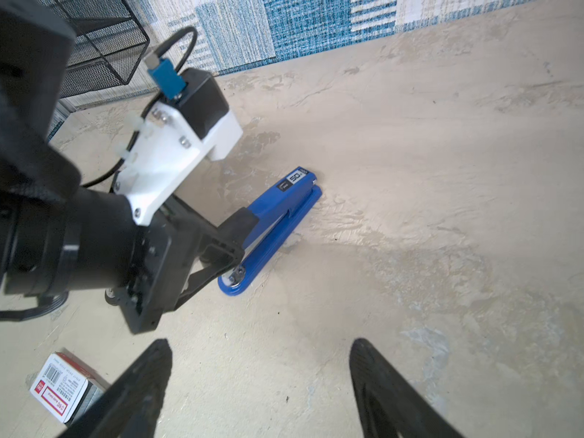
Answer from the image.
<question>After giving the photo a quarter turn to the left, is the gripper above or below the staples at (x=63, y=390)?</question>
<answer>above</answer>
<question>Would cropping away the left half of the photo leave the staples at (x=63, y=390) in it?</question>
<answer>no</answer>
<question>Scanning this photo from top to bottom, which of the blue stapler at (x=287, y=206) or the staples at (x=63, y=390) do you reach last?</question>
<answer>the staples</answer>
